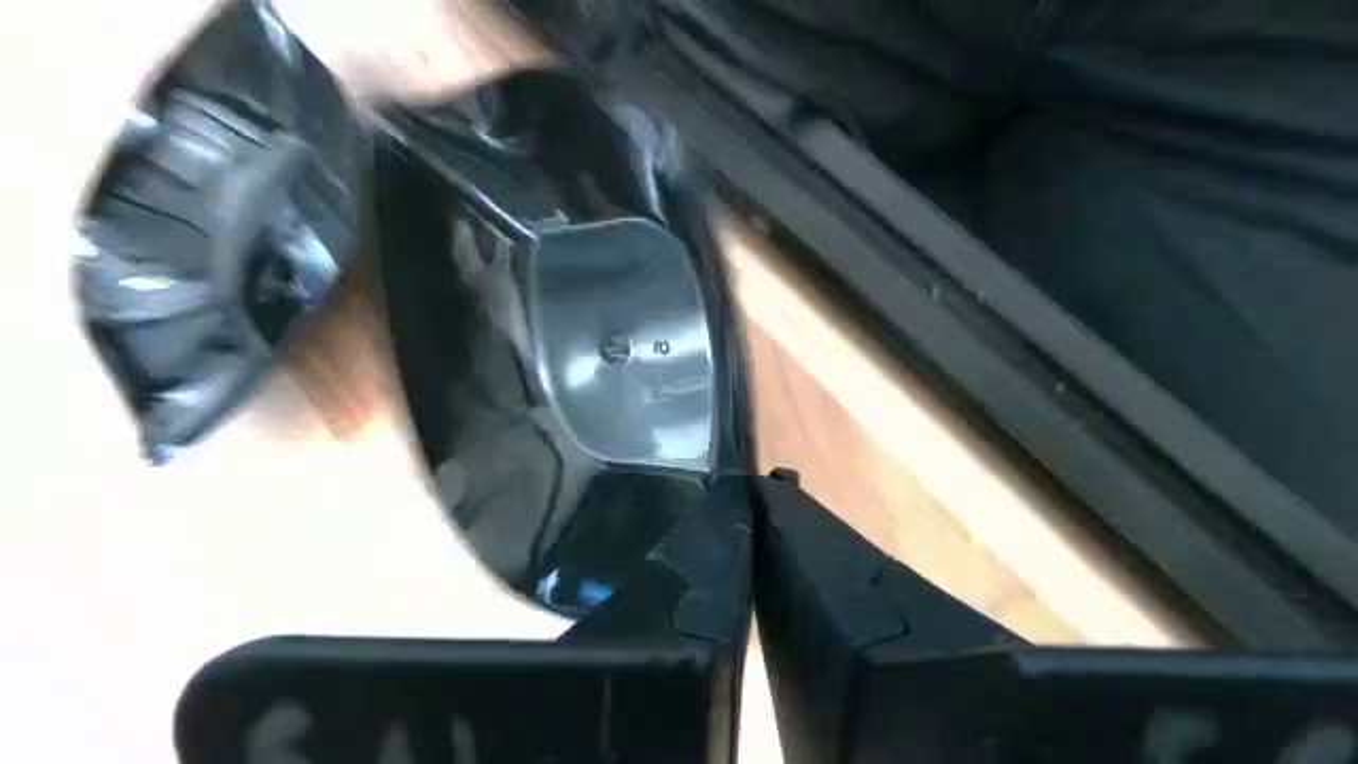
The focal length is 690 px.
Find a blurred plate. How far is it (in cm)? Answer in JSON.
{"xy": [213, 253], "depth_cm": 14.6}
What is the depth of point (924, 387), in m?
0.118
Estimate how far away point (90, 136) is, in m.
0.199
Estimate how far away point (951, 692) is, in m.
0.043
